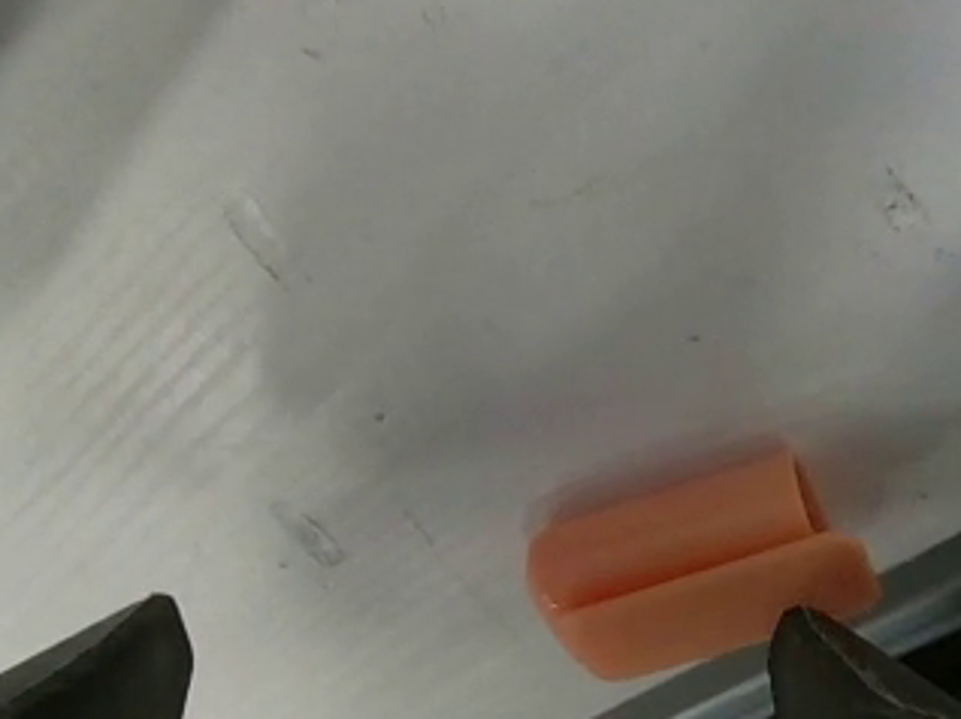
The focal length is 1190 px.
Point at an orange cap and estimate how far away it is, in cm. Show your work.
Pixel: (705, 563)
Opposite edges: (672, 479), (724, 652)
Size in pixels = sqrt((724 - 672)**2 + (652 - 479)**2) = 181 px
Physical size ~ 2.4 cm
Depth = focal length * physical size / size in pixels = 1190 * 2.4 / 181 = 15.8 cm
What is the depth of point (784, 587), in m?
0.151
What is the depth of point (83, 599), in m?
0.186
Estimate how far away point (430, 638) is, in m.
0.187
